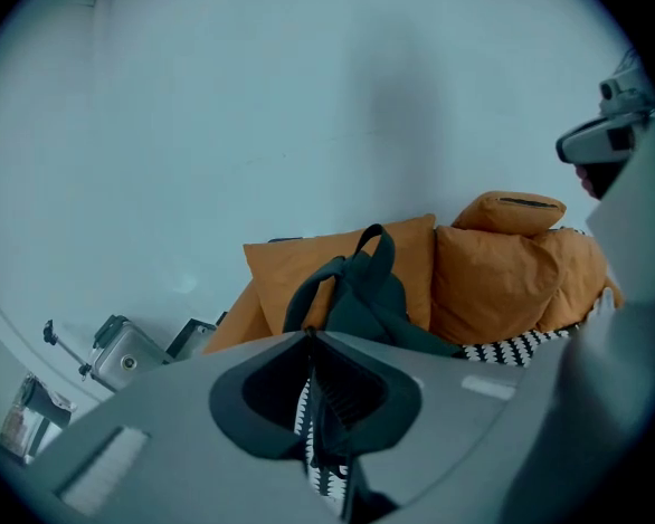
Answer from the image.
**Say the depth of the cushion at x=272, y=277. Write 'absent' for anything that's not in the picture.**
17.8 inches.

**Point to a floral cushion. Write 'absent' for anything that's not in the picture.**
absent

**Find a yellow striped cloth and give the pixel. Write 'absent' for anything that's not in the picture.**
absent

**depth of the spot at x=271, y=240**
24.4 inches.

**Checking: how far is the spot at x=233, y=220 from my camera right now?**
23.2 inches.

